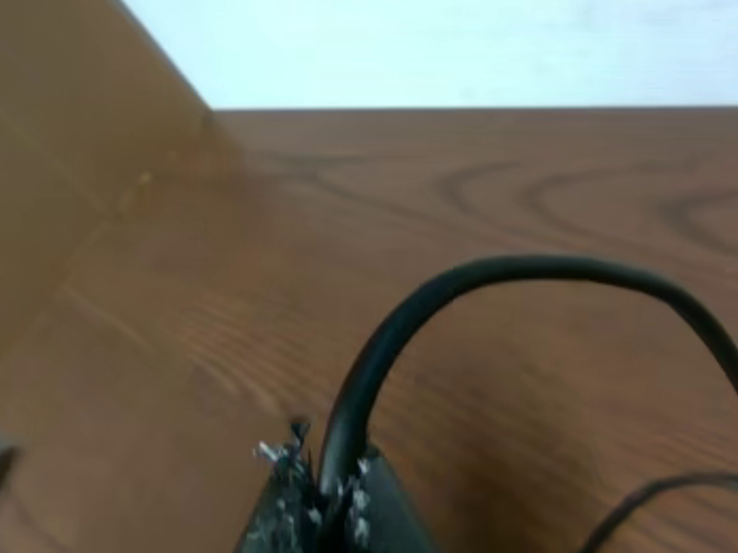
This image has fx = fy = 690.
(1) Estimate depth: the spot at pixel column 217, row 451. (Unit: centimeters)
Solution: 55.2 centimeters
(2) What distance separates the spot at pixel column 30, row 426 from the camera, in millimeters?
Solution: 713 millimeters
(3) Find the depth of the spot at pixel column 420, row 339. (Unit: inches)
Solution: 20.6 inches
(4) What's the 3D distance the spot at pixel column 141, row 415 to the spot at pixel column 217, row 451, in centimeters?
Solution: 12.1 centimeters
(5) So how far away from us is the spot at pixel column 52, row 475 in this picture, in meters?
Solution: 0.642 meters
